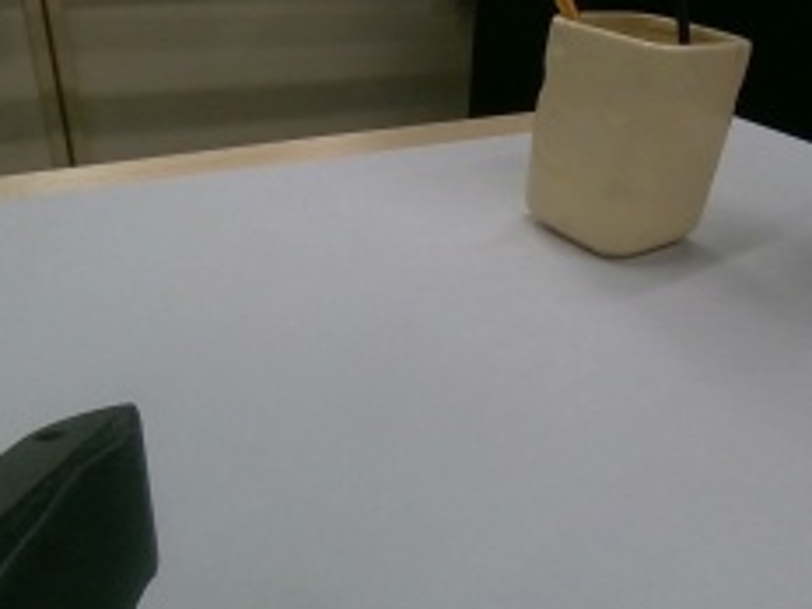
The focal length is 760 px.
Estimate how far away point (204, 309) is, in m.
0.330
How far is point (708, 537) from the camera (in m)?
0.242
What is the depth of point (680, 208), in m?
0.410
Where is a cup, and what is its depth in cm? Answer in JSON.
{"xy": [638, 99], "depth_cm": 36.0}
